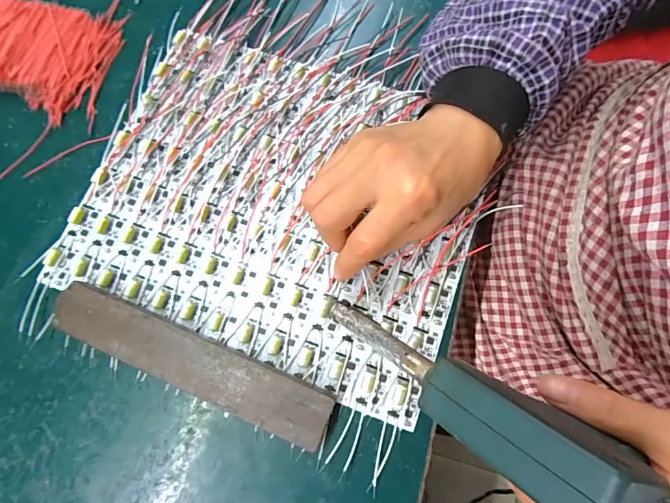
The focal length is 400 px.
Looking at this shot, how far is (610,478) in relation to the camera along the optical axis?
128 mm

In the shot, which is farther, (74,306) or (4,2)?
(4,2)

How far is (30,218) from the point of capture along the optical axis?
0.310m

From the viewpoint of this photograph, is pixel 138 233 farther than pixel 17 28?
No

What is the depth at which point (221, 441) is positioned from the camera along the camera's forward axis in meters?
0.263

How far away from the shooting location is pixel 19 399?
0.274 meters

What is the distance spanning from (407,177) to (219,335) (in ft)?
0.555

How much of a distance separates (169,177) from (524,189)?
0.298m

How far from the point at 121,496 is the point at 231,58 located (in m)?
0.335

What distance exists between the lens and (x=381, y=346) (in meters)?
0.214

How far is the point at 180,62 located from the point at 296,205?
170 millimetres

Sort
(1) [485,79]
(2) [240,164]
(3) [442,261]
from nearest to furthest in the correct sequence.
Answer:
1. (1) [485,79]
2. (3) [442,261]
3. (2) [240,164]

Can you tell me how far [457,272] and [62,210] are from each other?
0.307 meters

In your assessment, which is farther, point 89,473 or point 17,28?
point 17,28

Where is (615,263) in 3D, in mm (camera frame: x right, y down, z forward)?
(204, 9, 289)

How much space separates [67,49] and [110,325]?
0.249 m

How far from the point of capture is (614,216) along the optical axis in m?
0.287

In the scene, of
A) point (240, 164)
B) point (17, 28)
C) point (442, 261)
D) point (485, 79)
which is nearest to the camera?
point (485, 79)

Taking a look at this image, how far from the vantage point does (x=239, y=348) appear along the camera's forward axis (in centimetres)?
27.5

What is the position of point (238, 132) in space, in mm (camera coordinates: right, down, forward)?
(-77, -95, 316)

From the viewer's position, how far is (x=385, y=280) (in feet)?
0.933

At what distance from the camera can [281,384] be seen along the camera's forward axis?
0.833ft

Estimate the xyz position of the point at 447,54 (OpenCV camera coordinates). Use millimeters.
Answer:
(75, -132, 265)
